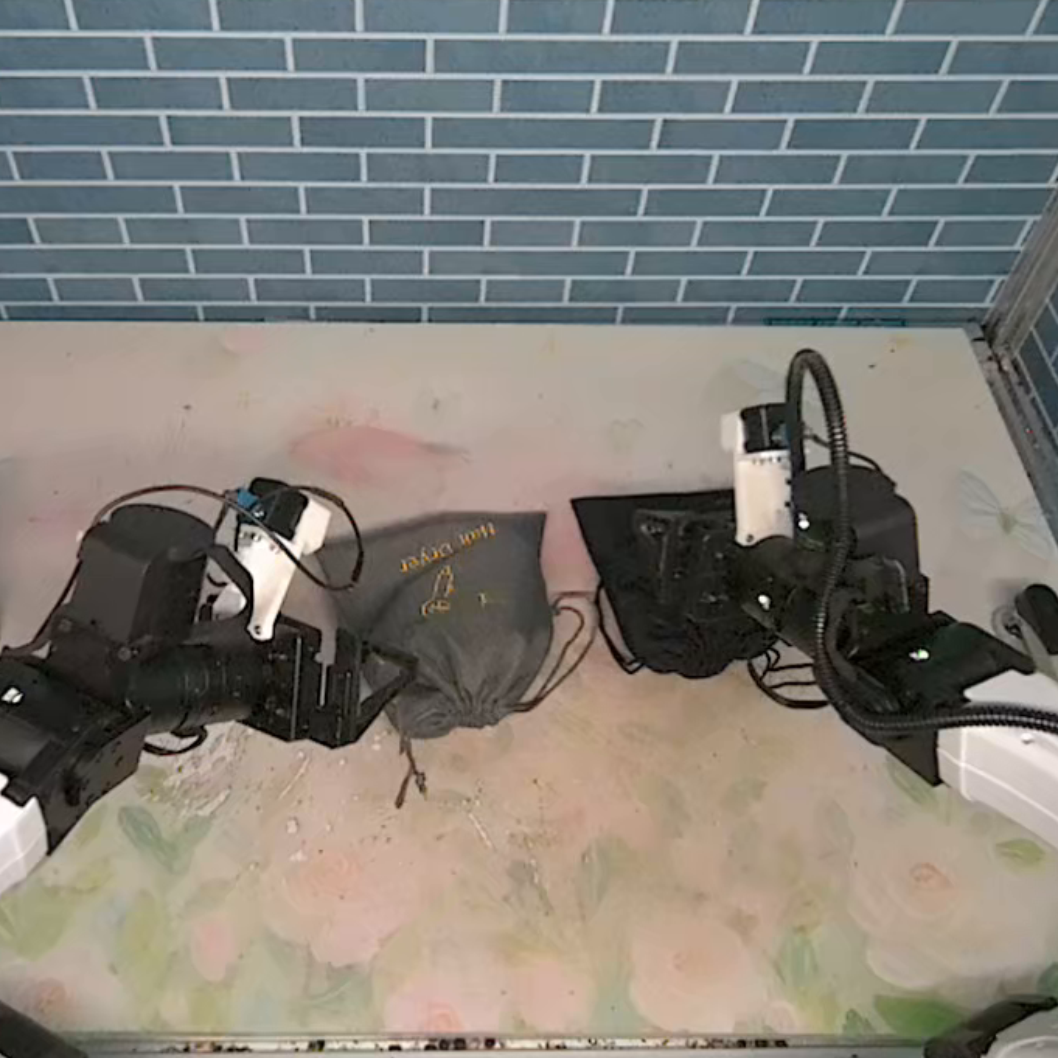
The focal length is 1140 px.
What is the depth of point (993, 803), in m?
0.58
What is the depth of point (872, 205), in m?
1.16
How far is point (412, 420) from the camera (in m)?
1.17
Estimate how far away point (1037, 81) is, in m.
1.05
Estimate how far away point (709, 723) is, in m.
0.95
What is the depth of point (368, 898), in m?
0.86
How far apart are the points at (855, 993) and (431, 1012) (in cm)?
30.7
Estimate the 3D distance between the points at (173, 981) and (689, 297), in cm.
83.3
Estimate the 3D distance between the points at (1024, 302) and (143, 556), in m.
1.06
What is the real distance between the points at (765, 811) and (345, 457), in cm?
49.9
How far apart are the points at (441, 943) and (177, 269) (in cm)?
72.3
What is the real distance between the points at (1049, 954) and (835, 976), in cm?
15.8
